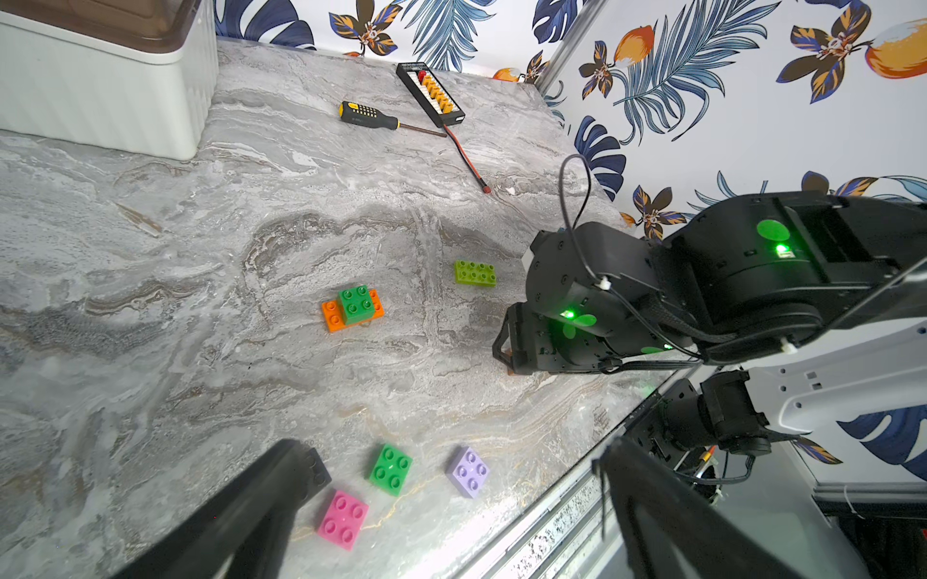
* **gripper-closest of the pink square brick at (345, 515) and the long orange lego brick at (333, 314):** The pink square brick
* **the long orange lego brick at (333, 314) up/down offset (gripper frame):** Down 4.4 in
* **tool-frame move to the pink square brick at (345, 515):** Left 3.7 in; down 8.3 in; forward 3.9 in
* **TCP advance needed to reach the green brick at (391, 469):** 5.3 in
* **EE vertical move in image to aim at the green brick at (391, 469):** Down
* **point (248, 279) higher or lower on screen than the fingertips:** Higher
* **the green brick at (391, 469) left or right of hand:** Left
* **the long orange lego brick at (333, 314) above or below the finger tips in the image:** Above
